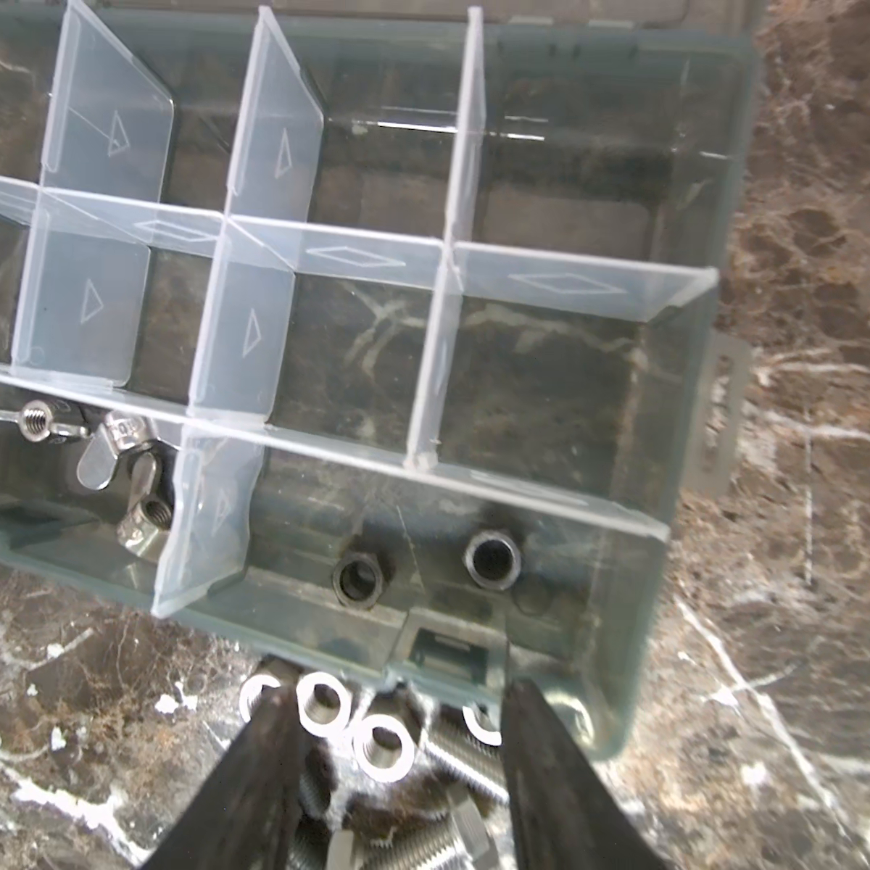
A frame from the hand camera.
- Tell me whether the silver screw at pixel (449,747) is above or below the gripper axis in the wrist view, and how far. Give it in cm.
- down: 9.4cm
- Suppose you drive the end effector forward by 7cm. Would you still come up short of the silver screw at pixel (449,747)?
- no
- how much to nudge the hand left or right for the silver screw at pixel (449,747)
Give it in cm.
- right: 1.9cm
